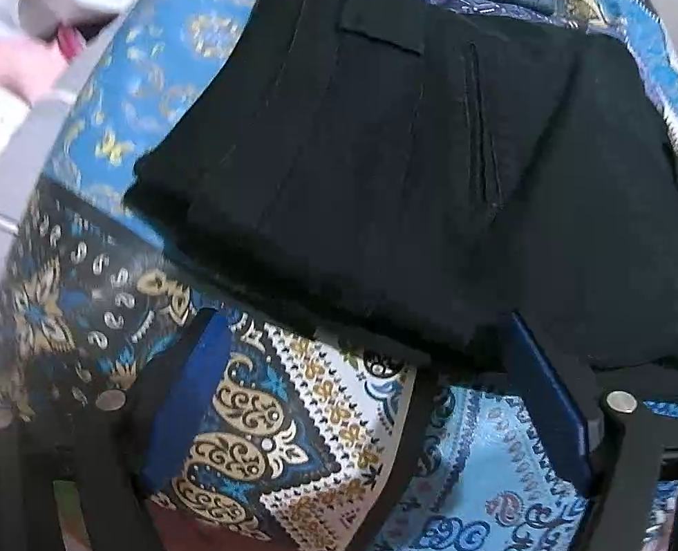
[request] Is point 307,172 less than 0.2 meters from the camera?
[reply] Yes
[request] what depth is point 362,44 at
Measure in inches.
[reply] 6.9 inches
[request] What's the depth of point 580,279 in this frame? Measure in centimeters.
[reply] 15.1 centimeters
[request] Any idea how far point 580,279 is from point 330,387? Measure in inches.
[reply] 4.2 inches
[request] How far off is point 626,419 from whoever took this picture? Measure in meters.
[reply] 0.064 meters
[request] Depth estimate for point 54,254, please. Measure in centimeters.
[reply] 13.0 centimeters
